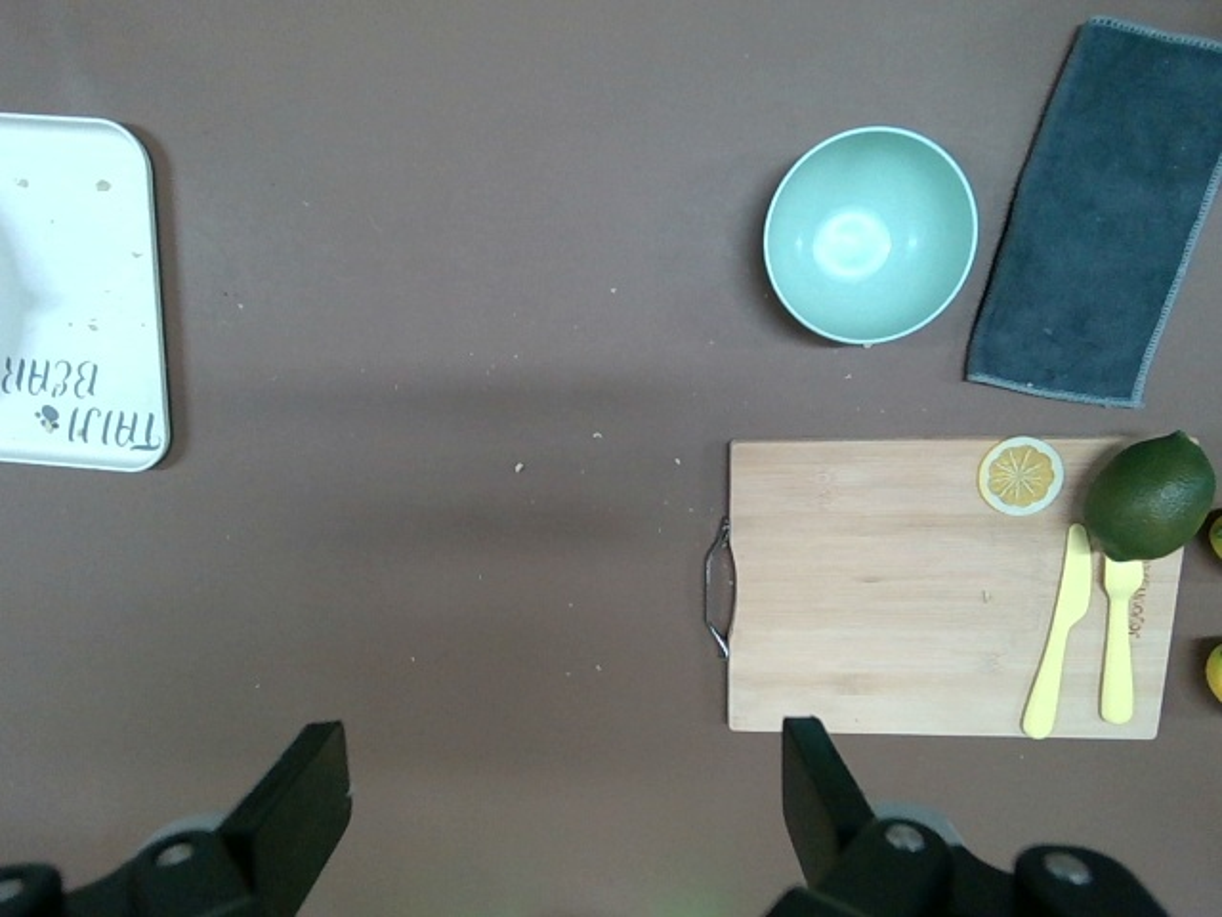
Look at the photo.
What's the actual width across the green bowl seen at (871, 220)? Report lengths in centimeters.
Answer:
13.2
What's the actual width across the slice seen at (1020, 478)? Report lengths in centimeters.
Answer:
5.9
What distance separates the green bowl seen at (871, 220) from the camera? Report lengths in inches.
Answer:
19.7
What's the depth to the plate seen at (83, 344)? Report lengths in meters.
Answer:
0.583
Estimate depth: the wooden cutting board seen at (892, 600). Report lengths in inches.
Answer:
22.0
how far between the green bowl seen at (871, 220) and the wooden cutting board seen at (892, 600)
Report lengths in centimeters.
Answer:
27.8
